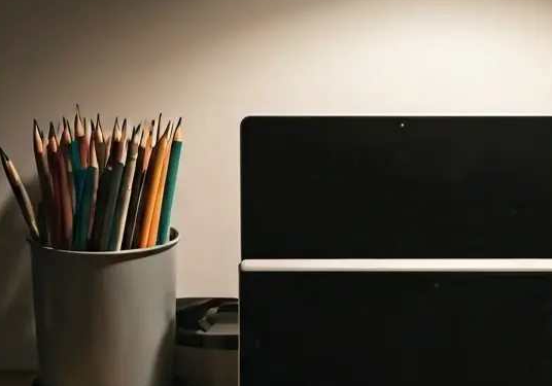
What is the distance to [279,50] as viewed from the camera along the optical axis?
1.61 m

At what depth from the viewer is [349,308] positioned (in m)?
1.40

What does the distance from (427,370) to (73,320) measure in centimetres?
39

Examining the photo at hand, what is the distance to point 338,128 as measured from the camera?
1.44 meters

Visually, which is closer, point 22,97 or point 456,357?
point 456,357

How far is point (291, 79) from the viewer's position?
1610 mm

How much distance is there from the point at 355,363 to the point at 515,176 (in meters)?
0.27

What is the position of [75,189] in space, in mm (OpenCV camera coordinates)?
(-218, -3, 1444)

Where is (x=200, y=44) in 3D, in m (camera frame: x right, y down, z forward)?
(-0.09, -0.18, 1.61)

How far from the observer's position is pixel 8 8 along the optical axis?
5.35 ft

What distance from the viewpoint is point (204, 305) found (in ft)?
5.27

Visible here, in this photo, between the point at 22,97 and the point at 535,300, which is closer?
the point at 535,300

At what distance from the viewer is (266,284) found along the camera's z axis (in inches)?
55.2

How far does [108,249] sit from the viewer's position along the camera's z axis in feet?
4.74

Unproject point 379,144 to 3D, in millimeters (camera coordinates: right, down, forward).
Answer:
(115, -54, 1436)

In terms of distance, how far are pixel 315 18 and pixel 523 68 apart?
0.26m

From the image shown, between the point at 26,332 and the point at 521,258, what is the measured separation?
0.67 meters

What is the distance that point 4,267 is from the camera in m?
1.69

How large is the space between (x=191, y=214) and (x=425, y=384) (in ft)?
1.36

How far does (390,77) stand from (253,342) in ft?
1.30
